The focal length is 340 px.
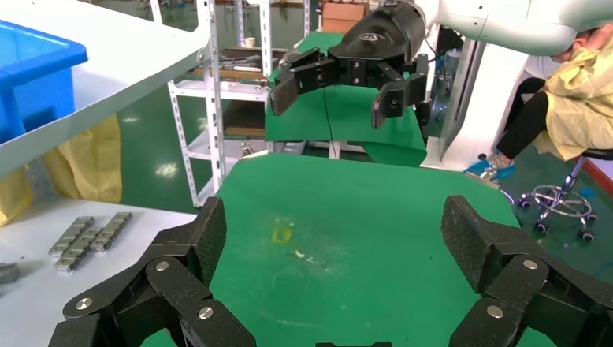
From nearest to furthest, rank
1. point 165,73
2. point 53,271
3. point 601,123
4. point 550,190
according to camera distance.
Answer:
point 165,73 → point 53,271 → point 601,123 → point 550,190

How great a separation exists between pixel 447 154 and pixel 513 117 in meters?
0.347

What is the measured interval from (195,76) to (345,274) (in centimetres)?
135.0

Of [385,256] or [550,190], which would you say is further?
[550,190]

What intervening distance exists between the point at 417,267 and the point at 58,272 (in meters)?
0.631

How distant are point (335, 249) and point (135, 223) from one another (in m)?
0.453

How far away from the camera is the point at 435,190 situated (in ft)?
2.348

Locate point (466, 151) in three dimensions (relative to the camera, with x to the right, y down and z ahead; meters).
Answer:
(0.818, -0.114, 1.748)

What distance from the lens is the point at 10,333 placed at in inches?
20.16

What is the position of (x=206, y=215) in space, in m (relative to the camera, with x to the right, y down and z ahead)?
(-0.040, 0.017, 0.137)

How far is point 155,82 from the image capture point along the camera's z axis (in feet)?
1.430

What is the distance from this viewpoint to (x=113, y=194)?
32.22 inches

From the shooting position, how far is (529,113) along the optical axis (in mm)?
1568

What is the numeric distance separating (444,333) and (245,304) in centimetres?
27.1

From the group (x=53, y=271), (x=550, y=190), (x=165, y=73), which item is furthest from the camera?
(x=550, y=190)

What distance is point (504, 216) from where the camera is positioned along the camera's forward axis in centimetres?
65.5

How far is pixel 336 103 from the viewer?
4.219ft

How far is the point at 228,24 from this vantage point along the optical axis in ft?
11.160

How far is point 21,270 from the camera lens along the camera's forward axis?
24.12 inches

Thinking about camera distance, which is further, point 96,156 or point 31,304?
point 96,156

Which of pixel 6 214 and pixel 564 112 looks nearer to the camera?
pixel 6 214

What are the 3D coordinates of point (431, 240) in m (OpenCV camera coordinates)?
(0.218, 0.118, 0.593)

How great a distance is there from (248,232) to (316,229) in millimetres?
118
